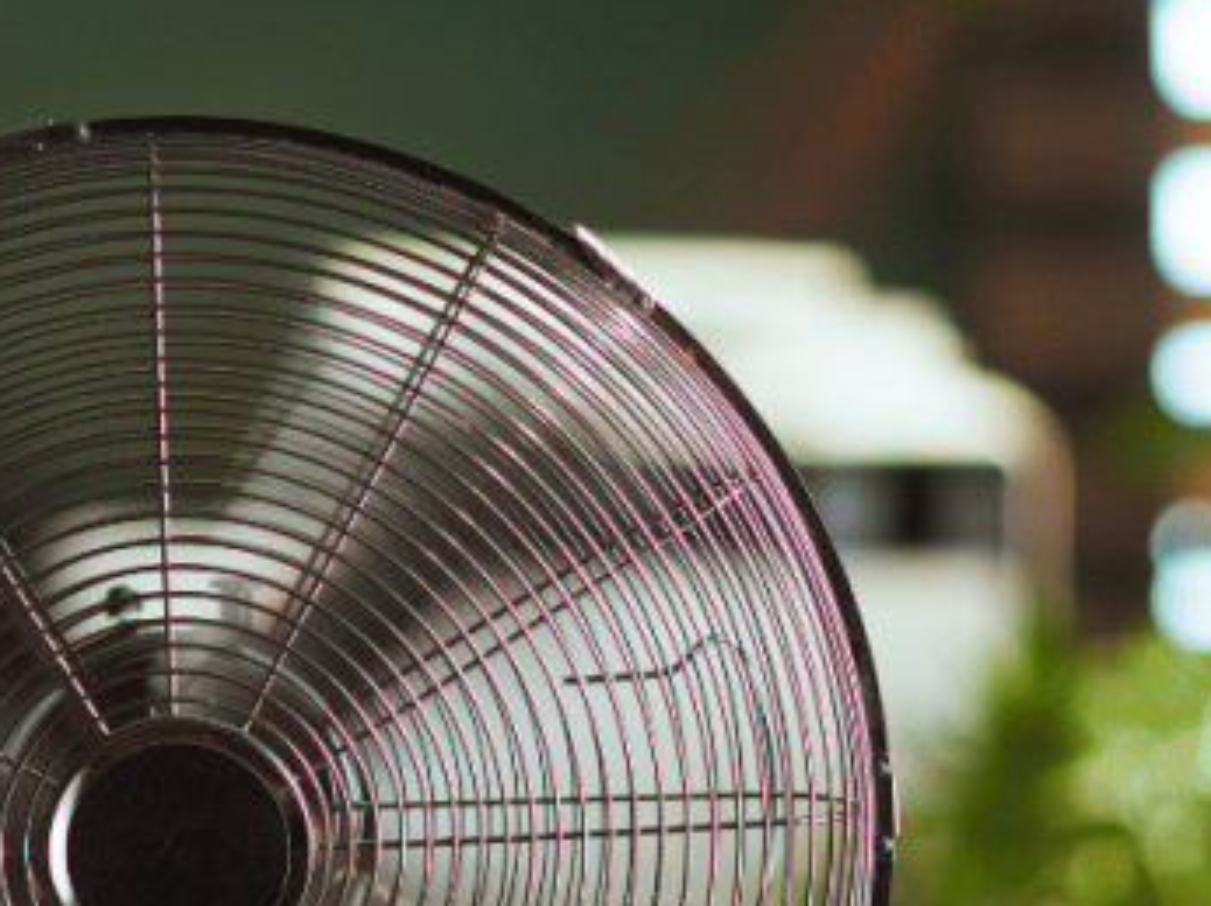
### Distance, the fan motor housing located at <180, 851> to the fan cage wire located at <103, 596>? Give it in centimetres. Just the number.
7.9

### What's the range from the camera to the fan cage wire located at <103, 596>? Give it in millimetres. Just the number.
1183

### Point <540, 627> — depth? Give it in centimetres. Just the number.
118.9

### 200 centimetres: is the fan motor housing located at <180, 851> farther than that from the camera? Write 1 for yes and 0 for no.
0

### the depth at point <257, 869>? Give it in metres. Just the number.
1.164

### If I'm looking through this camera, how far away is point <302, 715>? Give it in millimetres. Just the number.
1173

